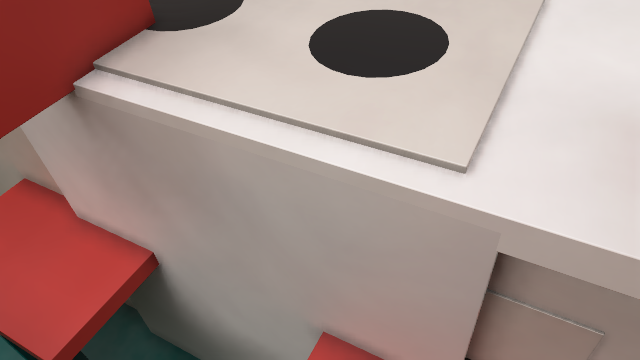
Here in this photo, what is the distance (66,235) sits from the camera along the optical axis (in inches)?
37.65

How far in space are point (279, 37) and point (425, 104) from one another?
0.832ft

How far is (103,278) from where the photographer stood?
0.874m

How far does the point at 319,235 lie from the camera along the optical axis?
0.590 meters

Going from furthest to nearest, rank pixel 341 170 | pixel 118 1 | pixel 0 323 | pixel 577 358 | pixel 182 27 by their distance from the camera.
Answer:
pixel 0 323 > pixel 182 27 > pixel 118 1 > pixel 577 358 > pixel 341 170

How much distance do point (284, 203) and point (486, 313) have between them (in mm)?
281

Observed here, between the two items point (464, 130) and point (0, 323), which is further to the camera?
point (0, 323)

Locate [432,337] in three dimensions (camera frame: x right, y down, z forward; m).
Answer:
(0.146, 0.205, 0.617)

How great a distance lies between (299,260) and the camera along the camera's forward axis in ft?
2.149

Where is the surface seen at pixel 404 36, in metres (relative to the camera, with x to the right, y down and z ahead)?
(0.116, -0.197, 0.650)

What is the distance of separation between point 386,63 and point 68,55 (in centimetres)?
41.7

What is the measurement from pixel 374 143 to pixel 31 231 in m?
0.815

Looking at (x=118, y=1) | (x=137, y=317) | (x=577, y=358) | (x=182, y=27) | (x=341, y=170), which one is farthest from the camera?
(x=137, y=317)

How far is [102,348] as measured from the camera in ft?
4.289

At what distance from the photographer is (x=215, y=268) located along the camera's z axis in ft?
2.676

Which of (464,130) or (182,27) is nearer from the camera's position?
(464,130)

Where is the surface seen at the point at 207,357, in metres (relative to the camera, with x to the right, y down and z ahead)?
(-0.288, 0.455, 1.216)

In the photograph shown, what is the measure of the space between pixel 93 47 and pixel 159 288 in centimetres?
57.1

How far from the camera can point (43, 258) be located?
917 mm

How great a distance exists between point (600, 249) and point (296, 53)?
0.426 metres

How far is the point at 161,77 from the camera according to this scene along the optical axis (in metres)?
0.618

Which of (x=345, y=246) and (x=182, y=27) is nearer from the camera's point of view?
(x=345, y=246)

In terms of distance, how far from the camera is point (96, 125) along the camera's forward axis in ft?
2.254
